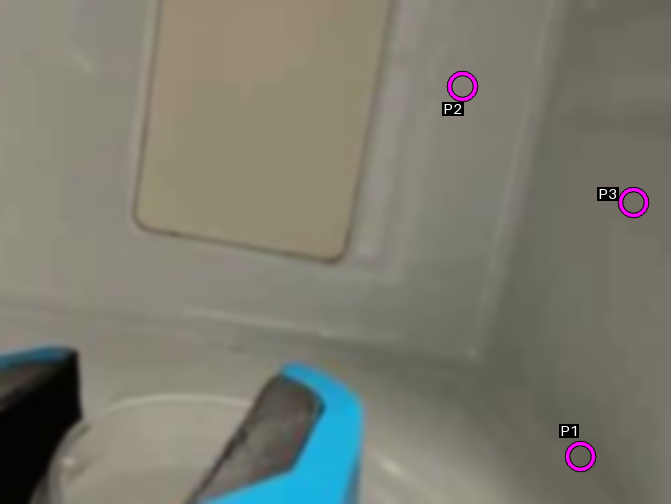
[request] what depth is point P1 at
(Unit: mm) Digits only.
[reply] 275
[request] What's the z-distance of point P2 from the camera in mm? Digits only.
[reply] 349
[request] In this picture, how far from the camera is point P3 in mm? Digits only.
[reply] 277
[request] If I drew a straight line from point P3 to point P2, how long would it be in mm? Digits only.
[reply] 98
